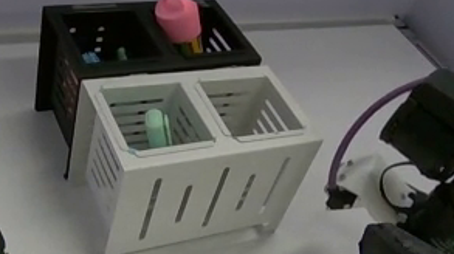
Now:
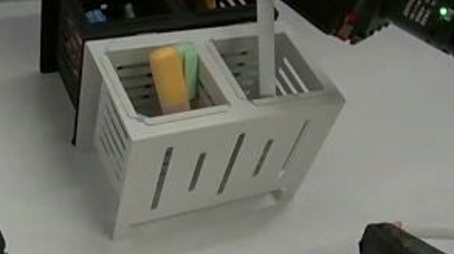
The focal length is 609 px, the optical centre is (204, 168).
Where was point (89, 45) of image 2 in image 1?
[84, 83]
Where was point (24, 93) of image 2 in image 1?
[18, 129]
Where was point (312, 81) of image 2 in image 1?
[292, 121]
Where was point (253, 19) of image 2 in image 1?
[237, 63]
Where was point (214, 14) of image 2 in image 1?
[201, 58]
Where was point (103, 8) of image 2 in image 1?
[97, 51]
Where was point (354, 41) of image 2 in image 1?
moved
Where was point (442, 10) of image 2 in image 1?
moved
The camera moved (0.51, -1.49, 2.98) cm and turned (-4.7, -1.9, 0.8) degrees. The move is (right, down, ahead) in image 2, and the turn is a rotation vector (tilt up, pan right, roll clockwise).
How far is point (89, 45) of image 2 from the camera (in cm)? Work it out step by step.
Match in image 1: (84, 83)
Lens distortion: small
Without the rotation = (84, 83) rotated by (4.7, 1.9, -0.8) degrees = (102, 34)
Parallax in x = 102 - 89 = 13 px
Pixels from centre = 102 - 204 = -102 px
Depth = (focal length × move right - pixels from centre × move ahead) / parallax = (609 × 0.51 - (-102) × 2.98) / 13 = (310.59 - (-303.96)) / 13 = 614.55 / 13 = 47.3 cm
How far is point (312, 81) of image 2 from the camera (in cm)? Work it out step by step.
Match in image 1: (292, 121)
Lens distortion: small
Without the rotation = (292, 121) rotated by (4.7, 1.9, -0.8) degrees = (313, 69)
Parallax in y = 69 - 81 = -12 px
Pixels from centre = 69 - 168 = -99 px
Depth = (focal length × move down - pixels from centre × move ahead) / parallax = (609 × (-1.49) - (-99) × 2.98) / (-12) = (-907.41 - (-295.02)) / (-12) = -612.39 / (-12) = 51.0 cm
